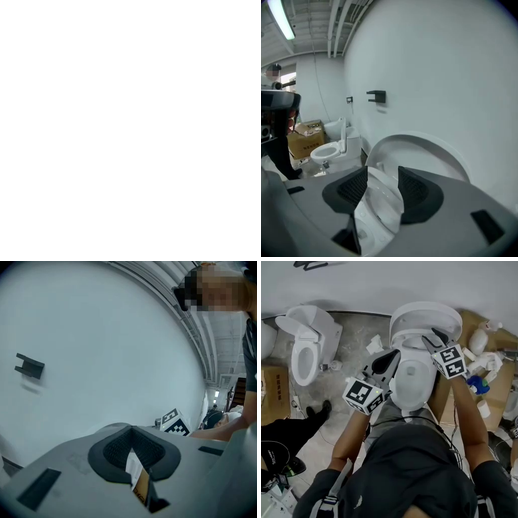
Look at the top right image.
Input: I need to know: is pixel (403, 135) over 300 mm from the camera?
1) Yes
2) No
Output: 2)
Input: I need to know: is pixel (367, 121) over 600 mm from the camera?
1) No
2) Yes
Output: 2)
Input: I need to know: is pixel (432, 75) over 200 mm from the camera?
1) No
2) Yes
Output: 2)
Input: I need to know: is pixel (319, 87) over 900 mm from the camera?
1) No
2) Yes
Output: 2)
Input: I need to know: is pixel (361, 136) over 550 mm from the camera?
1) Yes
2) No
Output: 1)
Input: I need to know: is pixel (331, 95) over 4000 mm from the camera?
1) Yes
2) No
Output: 2)
